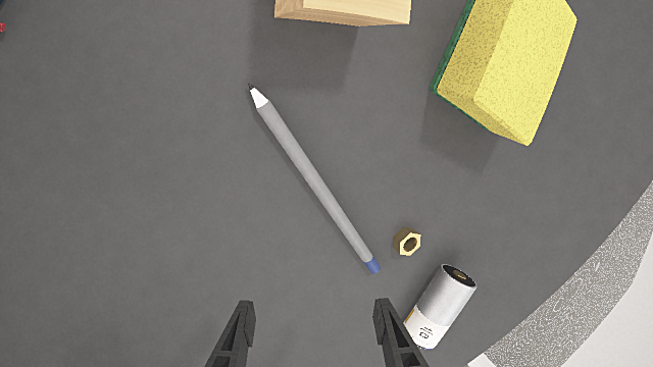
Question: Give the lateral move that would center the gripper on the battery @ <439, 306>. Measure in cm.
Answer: right: 8.9

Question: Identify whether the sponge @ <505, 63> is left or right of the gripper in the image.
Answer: right

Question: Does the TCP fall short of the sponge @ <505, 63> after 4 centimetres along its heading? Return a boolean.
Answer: True

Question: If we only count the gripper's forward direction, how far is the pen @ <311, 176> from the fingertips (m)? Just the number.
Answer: 0.060

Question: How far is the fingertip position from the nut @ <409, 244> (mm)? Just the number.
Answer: 111

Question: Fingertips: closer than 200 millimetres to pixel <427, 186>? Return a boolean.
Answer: True

